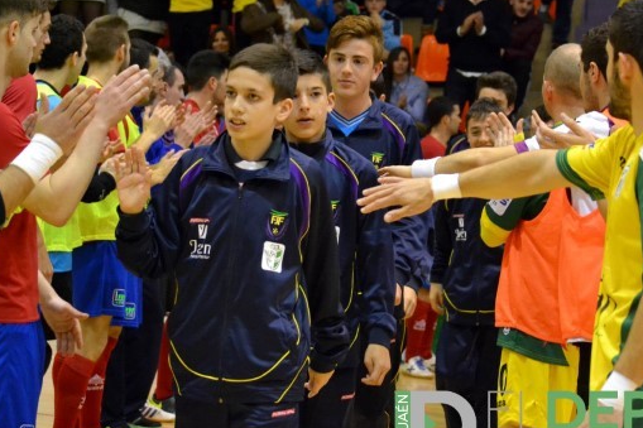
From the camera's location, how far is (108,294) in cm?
724

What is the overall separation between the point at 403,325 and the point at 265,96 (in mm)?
1810

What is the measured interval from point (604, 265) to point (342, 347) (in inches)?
59.6

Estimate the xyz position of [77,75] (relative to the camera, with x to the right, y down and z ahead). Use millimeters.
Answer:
(-1392, -794, 6924)

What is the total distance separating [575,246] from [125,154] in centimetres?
222

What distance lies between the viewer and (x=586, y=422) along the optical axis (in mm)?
3365

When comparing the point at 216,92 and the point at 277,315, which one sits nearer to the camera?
the point at 277,315

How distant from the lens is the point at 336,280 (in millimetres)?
4817

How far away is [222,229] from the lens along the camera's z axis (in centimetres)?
454

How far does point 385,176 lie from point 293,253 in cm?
52

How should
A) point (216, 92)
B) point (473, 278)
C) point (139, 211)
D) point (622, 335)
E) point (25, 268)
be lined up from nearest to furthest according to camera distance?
1. point (622, 335)
2. point (139, 211)
3. point (25, 268)
4. point (473, 278)
5. point (216, 92)

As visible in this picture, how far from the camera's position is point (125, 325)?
289 inches

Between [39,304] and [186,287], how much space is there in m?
1.29

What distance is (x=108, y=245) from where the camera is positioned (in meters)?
7.35

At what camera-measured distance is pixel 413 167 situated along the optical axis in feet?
14.8

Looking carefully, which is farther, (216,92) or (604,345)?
(216,92)

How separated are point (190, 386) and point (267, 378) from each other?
29 centimetres

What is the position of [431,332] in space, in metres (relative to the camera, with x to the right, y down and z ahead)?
(1.00, 1.08, 10.94)

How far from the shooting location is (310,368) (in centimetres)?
489

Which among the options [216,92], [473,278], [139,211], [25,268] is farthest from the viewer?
[216,92]

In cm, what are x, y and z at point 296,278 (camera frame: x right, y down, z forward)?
(-10, 25, 463)

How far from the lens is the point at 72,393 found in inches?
271
